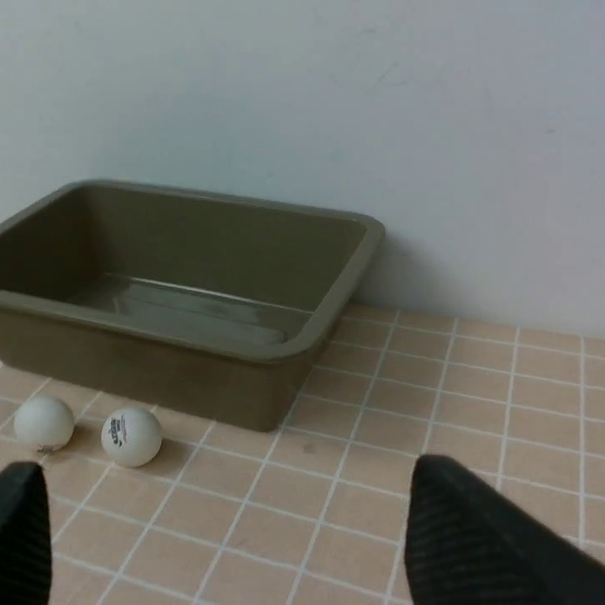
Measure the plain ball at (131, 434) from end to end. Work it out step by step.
Physical span ≈ 3.9 cm
Endpoints: (131, 407), (131, 467)
Span in the image = 467 - 407 = 60 px
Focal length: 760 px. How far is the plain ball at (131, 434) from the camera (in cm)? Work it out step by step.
Depth = focal length * physical span / span in the image = 760 * 3.9 / 60 = 49.4 cm
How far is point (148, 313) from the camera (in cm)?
68.3
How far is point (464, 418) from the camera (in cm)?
54.1
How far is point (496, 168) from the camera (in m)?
0.582
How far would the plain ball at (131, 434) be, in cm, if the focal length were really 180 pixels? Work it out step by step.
Depth = focal length * physical span / span in the image = 180 * 3.9 / 60 = 11.7 cm
